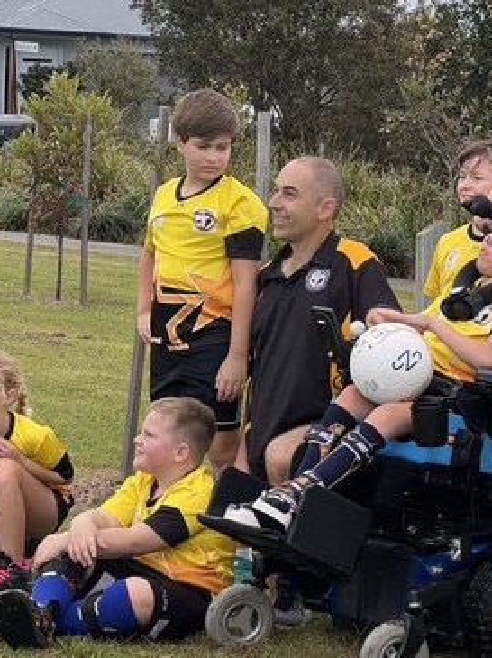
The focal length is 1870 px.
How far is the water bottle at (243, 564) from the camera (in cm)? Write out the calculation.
Edge pixels: (244, 546), (242, 583)
Real size ≈ 13.2 cm
Size in pixels = √((244 - 242)² + (583 - 546)²) = 37 px
Depth = focal length · real size / size in pixels = 1870 · 13.2 / 37 = 667.1 cm
